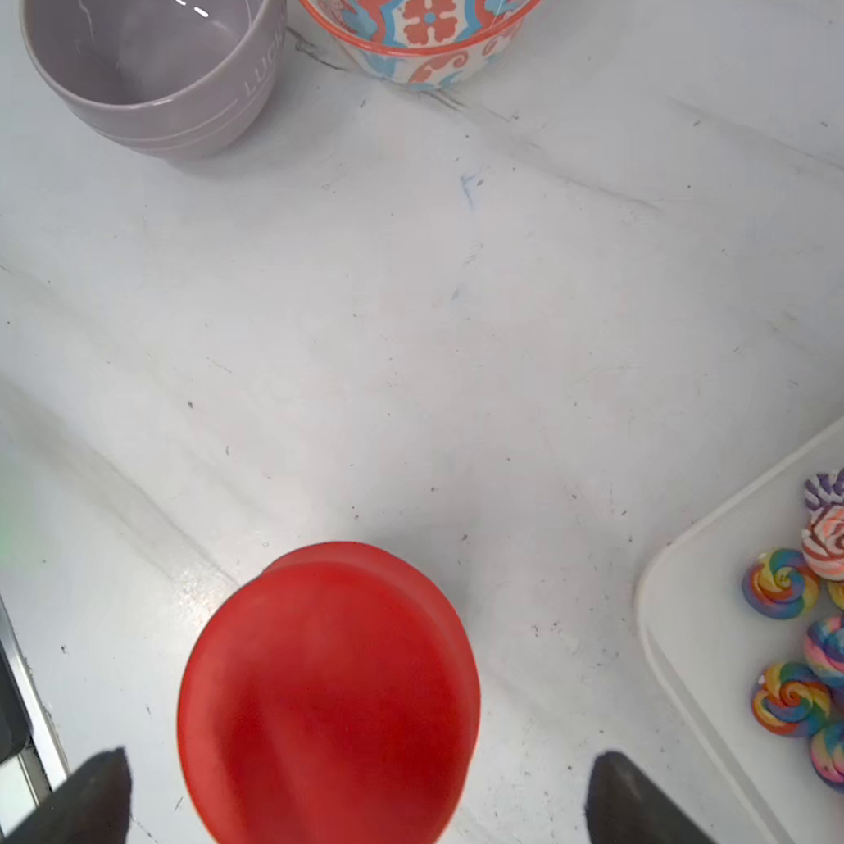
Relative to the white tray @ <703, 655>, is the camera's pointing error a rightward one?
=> no
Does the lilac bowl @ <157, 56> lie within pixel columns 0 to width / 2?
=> yes
